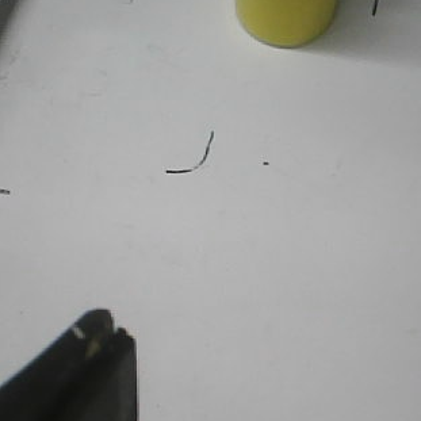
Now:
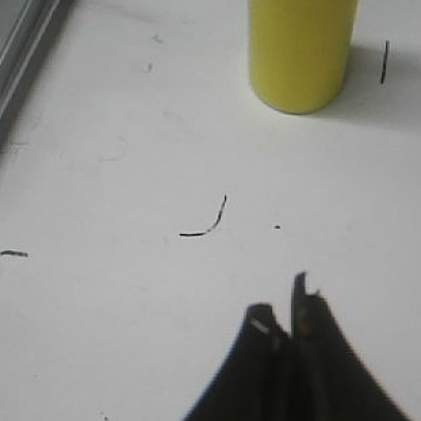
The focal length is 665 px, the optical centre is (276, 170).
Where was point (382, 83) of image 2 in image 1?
[374, 15]
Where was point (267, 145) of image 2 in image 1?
[255, 80]
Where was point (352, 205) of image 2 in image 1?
[343, 140]
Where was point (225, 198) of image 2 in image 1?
[212, 134]
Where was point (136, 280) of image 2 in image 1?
[121, 218]
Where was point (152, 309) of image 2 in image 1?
[139, 246]
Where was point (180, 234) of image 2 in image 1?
[167, 171]
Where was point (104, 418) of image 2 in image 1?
hidden
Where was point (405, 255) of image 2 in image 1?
[396, 190]
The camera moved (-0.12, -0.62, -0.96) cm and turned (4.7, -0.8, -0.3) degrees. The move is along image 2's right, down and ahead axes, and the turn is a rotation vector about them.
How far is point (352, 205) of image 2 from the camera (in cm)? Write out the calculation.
Same point in image 1: (343, 140)
Lens distortion: small
Corrected for the turn = (343, 140) rotated by (-4.7, 0.8, 0.3) degrees = (352, 195)
Shift in y = 195 - 205 = -10 px
Pixels from centre = 195 - 170 = 25 px
Depth = (focal length · move down - pixels from centre · move ahead) / shift = (665 · (-0.62) - 25 · (-0.96)) / (-10) = (-412.3 - (-24)) / (-10) = -388.3 / (-10) = 38.8 cm
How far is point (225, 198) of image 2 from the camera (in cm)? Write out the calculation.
Same point in image 1: (212, 134)
Lens distortion: small
Corrected for the turn = (212, 134) rotated by (-4.7, 0.8, 0.3) degrees = (221, 188)
Shift in y = 188 - 198 = -10 px
Pixels from centre = 188 - 170 = 18 px
Depth = (focal length · move down - pixels from centre · move ahead) / shift = (665 · (-0.62) - 18 · (-0.96)) / (-10) = (-412.3 - (-17.28)) / (-10) = -395.02 / (-10) = 39.5 cm
